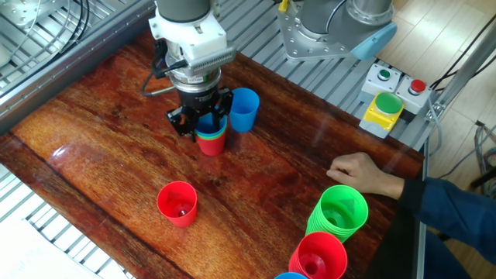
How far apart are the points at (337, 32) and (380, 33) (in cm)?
11.1
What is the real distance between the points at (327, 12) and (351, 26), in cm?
8.7
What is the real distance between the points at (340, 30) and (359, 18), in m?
0.07
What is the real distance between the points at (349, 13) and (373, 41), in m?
0.09
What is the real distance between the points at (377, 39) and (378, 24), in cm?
3.4
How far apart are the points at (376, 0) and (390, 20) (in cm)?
8.1
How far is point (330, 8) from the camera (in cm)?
90.2
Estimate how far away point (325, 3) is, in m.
0.91
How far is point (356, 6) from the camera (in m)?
0.82
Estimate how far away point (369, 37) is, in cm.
84.9
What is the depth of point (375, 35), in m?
0.84
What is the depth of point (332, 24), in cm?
90.7
